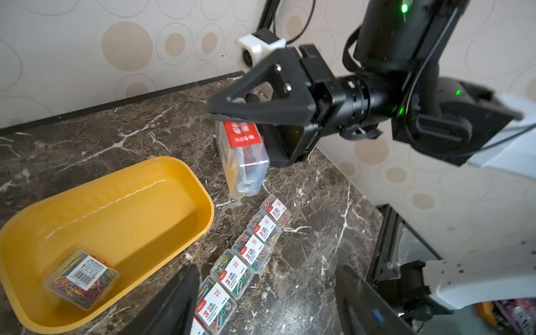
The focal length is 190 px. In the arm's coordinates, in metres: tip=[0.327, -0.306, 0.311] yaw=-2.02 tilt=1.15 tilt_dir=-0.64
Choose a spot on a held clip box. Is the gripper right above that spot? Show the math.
Held clip box: at (243, 162)
Going straight down, the gripper lands at: (195, 303)
Offset right in the picture ≈ -0.015 m, after correcting for the viewing angle (in raw pixels, the point is right of the landing spot)
Offset up in the picture ≈ 0.066 m
Picture right, in the arm's axes = (cos(yaw), sin(yaw)) = (cos(-2.02), sin(-2.02)) = (-0.434, -0.901)
Picture up, in the arm's axes = (-sin(yaw), cos(yaw)) = (0.901, -0.434)
Move = offset right × picture right + offset up × picture up = -0.015 × (-0.434, -0.901) + 0.066 × (0.901, -0.434) = (0.066, -0.015) m
Goal = tip + move = (0.327, -0.306) + (0.066, -0.015) = (0.393, -0.321) m
Distance to move = √(0.066² + (-0.015)²) = 0.068 m
Lined up (within 0.02 m)? 0.068 ≥ 0.02, so no
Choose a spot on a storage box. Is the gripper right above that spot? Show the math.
Storage box: at (130, 208)
Going straight down, the gripper lands at: (195, 303)
Offset right in the picture ≈ -0.143 m
Offset up in the picture ≈ 0.132 m
Picture right, in the arm's axes = (cos(yaw), sin(yaw)) = (cos(-2.02), sin(-2.02)) = (-0.434, -0.901)
Picture up, in the arm's axes = (-sin(yaw), cos(yaw)) = (0.901, -0.434)
Move = offset right × picture right + offset up × picture up = -0.143 × (-0.434, -0.901) + 0.132 × (0.901, -0.434) = (0.181, 0.072) m
Goal = tip + move = (0.327, -0.306) + (0.181, 0.072) = (0.508, -0.234) m
Distance to move = √(0.181² + 0.072²) = 0.195 m
Lined up (within 0.02 m)? 0.195 ≥ 0.02, so no
